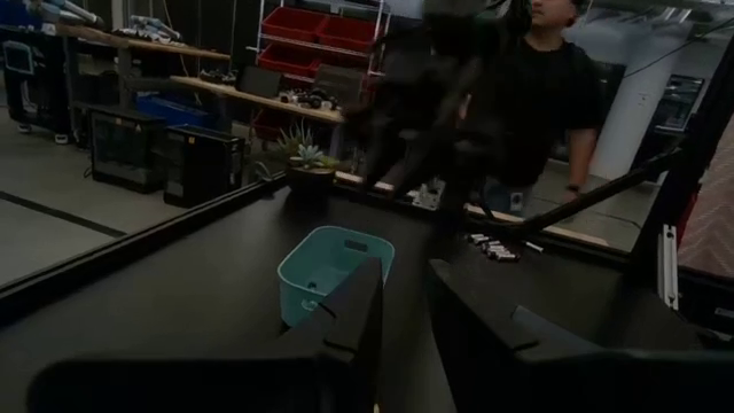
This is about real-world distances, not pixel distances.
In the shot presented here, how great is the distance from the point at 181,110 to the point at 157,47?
671 millimetres

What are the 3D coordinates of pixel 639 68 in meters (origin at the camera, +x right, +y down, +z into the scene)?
(2.795, -1.465, 3.802)

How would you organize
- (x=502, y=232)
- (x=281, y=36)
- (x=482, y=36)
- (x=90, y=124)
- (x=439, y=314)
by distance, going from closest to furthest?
(x=439, y=314) < (x=482, y=36) < (x=502, y=232) < (x=90, y=124) < (x=281, y=36)

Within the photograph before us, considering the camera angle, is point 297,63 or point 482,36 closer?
point 482,36

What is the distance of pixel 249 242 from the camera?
53.8cm

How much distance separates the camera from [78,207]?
2.29 meters

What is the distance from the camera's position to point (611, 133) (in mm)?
3926

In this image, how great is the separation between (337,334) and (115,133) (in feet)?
10.45

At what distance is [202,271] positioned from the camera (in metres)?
0.45

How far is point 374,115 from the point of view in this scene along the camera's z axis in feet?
1.34

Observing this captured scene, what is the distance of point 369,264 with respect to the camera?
0.10 m

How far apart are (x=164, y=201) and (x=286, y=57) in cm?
181.0

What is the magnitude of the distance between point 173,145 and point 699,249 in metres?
2.86

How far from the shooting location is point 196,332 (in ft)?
1.16

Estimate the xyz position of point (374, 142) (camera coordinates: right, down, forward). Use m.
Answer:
(0.005, -0.072, 0.401)

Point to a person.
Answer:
[539,92]

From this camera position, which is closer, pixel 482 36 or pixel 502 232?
pixel 482 36

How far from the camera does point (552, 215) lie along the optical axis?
73.2 centimetres
